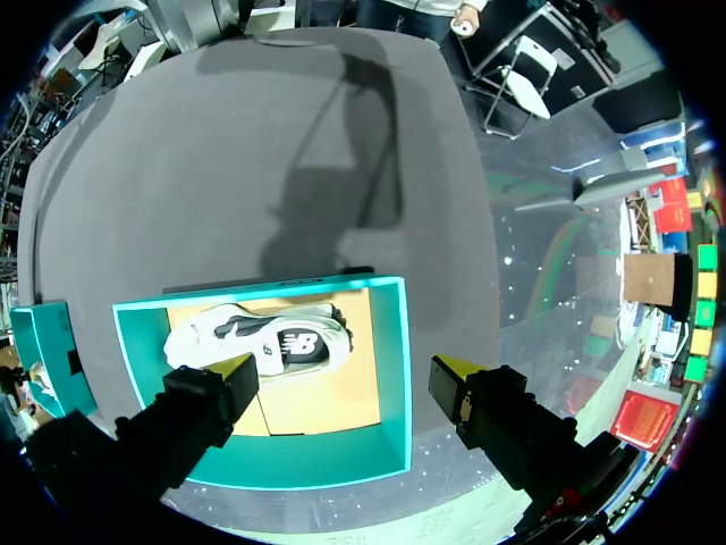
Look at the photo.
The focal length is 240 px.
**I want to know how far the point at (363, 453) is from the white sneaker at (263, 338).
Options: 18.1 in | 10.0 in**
10.0 in

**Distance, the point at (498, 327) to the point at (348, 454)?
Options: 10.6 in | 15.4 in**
15.4 in

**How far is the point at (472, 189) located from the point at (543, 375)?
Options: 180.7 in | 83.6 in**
83.6 in

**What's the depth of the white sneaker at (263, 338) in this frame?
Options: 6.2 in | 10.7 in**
10.7 in

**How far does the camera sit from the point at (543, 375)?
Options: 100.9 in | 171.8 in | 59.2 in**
59.2 in

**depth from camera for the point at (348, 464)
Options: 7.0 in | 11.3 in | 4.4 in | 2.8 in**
11.3 in

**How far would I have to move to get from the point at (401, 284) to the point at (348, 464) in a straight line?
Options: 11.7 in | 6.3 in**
11.7 in

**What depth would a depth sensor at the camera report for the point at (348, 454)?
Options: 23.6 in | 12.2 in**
12.2 in

